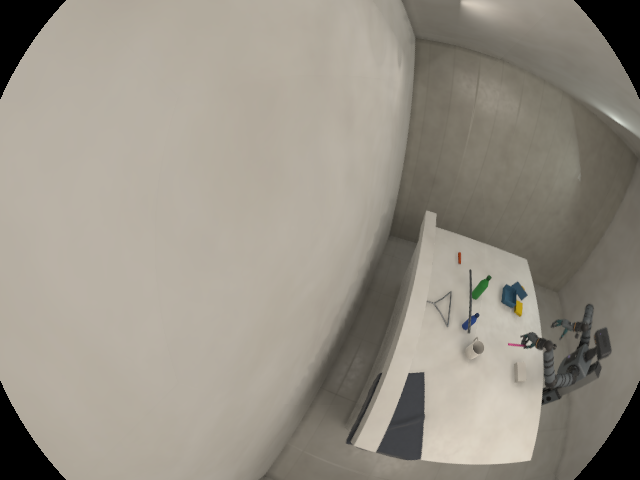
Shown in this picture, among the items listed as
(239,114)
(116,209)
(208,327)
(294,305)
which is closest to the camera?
(116,209)

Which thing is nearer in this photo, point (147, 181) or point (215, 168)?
point (147, 181)

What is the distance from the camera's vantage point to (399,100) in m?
0.973

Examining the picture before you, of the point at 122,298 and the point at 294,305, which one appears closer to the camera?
the point at 122,298

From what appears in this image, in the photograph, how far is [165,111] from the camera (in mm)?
104

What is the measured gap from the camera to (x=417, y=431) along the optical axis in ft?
2.084

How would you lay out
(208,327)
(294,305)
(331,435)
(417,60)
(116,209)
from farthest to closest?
(417,60) → (331,435) → (294,305) → (208,327) → (116,209)

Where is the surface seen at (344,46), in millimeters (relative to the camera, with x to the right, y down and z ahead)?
(47, -372, 282)

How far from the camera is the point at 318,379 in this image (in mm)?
1222

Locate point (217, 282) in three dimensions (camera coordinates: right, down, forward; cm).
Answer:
(-11.5, 4.8, 21.5)

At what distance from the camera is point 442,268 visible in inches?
54.25

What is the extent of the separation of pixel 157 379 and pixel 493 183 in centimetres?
275.9

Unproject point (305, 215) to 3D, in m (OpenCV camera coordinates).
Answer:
(-0.025, -0.043, 0.368)

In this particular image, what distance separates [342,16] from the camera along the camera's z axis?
0.761 ft

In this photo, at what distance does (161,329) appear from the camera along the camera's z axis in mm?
150

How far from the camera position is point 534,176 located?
1.372 meters

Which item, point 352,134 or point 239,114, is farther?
point 352,134

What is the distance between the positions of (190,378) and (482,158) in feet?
8.564

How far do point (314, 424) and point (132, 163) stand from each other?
1.975m

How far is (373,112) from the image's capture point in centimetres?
56.6

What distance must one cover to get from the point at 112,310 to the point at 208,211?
0.417 feet

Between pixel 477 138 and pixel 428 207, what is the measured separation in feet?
3.484

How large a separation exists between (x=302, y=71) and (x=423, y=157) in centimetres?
225.3
